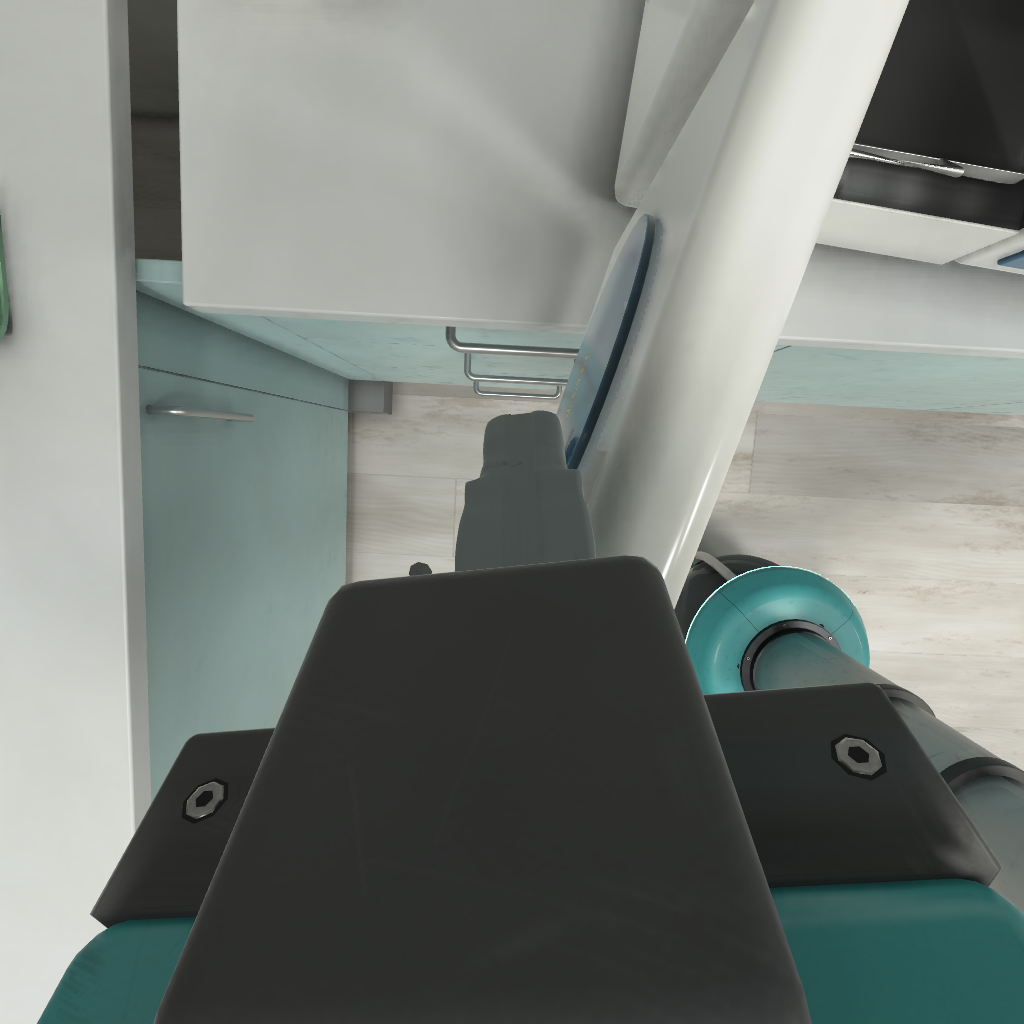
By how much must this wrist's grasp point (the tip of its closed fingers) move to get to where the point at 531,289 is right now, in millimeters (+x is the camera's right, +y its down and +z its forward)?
(13, -167, 305)

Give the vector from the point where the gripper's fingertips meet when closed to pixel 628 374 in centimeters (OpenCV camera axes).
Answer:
(3.4, -2.3, 1.3)

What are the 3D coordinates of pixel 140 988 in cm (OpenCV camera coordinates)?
(-3.0, 3.9, 4.5)

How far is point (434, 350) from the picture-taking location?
793 mm

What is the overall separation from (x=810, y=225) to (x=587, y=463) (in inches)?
3.78

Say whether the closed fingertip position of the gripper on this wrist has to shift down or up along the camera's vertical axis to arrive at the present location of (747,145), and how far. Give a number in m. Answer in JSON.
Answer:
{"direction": "up", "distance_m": 0.077}

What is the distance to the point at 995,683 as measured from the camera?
147.7 centimetres

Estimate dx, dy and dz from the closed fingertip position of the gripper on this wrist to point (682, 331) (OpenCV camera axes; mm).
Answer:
(44, -28, -12)

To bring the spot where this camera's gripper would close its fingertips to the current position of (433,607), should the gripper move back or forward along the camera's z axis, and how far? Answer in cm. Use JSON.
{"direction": "back", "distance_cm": 11.9}

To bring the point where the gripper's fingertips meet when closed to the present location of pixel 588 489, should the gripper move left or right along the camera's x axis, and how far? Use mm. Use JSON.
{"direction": "right", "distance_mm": 21}

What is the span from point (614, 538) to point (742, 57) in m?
0.15

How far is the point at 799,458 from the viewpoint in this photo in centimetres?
139.6

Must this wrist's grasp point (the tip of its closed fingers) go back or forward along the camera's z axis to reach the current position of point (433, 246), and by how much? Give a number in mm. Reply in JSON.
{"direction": "forward", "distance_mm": 300}

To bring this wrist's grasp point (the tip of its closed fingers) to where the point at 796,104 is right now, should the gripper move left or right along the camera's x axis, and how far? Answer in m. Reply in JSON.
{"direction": "right", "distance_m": 0.071}

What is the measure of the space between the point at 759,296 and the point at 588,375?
11.2 cm

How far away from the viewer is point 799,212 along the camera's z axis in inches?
5.89

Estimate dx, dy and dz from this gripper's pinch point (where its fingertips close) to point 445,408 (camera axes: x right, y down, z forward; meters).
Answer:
(-0.168, -0.233, 1.201)

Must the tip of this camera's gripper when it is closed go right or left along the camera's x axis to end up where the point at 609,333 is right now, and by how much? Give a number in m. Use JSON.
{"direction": "right", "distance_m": 0.037}

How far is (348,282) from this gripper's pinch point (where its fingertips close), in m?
0.38

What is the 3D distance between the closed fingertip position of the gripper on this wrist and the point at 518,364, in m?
0.75
